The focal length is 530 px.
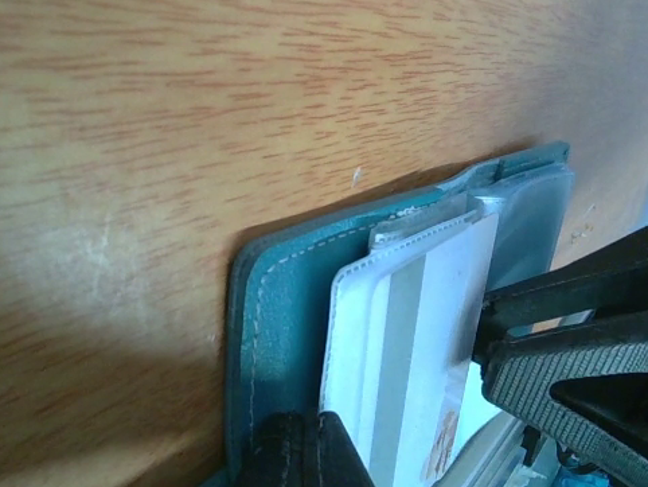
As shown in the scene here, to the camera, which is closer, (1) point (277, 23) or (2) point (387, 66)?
(1) point (277, 23)

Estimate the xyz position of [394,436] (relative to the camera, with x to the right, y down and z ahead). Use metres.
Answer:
(0.016, 0.045, 0.122)

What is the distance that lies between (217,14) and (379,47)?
0.037 m

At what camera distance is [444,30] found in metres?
0.107

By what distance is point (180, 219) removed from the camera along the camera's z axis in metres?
0.066

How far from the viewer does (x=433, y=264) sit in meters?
0.110

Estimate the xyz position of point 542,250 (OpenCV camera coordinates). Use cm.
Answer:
(7.3, 0.2, 17.8)

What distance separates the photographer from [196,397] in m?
0.079

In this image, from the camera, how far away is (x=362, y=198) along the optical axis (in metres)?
0.101

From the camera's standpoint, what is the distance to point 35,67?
0.046 m

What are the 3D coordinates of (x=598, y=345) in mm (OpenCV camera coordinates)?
(64, 24, 125)

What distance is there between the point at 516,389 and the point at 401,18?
91 millimetres

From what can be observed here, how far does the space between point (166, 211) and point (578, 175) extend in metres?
0.244

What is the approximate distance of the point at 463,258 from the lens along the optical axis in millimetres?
121

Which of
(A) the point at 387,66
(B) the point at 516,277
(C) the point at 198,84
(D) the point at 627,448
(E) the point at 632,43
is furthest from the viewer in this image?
(E) the point at 632,43

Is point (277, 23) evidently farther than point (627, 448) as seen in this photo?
No

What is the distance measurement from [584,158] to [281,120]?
0.226 m

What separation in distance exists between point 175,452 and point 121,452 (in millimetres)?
11

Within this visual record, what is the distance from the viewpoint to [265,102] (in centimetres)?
7.2

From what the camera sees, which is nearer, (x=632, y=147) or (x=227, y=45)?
(x=227, y=45)

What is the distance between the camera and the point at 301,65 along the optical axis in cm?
7.5

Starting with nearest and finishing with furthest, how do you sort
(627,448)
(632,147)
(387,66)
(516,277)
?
(387,66), (627,448), (516,277), (632,147)
